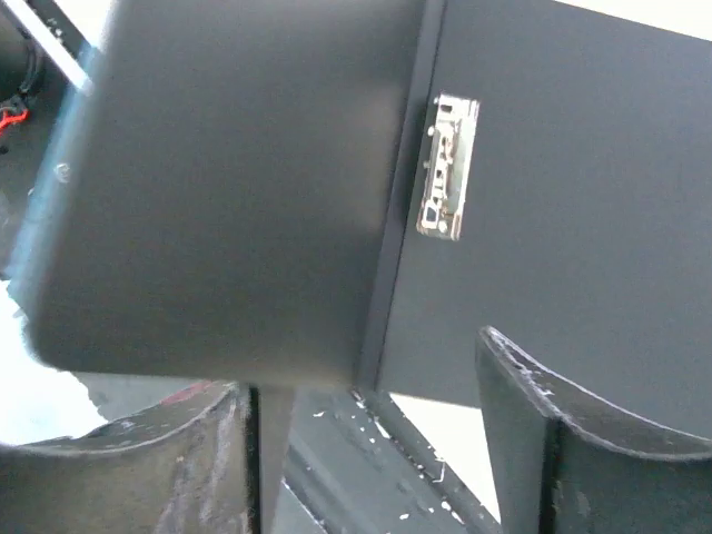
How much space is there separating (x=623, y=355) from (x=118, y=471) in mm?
318

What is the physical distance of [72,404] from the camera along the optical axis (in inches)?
11.07

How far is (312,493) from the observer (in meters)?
0.28

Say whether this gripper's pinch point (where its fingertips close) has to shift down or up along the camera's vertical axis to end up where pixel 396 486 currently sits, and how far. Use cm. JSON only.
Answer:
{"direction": "down", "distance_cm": 10.7}

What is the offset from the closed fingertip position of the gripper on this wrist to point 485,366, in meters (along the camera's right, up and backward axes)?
(0.028, -0.008, 0.011)

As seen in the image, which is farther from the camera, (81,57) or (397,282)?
(81,57)

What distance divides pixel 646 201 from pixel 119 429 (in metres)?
0.35

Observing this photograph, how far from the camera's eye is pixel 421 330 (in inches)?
11.71

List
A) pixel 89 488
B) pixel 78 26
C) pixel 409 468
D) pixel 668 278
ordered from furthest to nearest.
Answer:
1. pixel 78 26
2. pixel 668 278
3. pixel 409 468
4. pixel 89 488

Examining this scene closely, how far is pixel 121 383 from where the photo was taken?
11.17 inches

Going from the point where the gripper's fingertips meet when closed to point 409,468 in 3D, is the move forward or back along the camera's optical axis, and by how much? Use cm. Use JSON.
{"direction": "forward", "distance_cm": 13.3}

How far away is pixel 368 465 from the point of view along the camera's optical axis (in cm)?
28.1

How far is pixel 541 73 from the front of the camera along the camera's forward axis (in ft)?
1.10

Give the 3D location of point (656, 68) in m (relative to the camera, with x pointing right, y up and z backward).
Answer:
(0.228, 0.151, -0.343)

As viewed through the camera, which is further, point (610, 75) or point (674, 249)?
point (610, 75)

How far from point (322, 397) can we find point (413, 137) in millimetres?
177

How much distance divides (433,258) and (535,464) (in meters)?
0.22

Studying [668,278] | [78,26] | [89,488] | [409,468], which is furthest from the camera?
[78,26]

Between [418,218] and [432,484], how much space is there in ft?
0.54

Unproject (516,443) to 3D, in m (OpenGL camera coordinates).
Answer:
(0.036, -0.039, -0.104)

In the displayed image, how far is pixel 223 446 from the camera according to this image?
8.8 cm

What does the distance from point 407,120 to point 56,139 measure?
221mm

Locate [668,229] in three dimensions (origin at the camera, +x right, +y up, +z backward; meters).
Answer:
(0.217, 0.026, -0.314)

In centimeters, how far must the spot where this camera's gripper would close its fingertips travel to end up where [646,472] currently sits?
10.1

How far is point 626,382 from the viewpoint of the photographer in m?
0.30

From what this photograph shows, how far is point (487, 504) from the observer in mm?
279

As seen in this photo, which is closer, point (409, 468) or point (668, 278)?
point (409, 468)
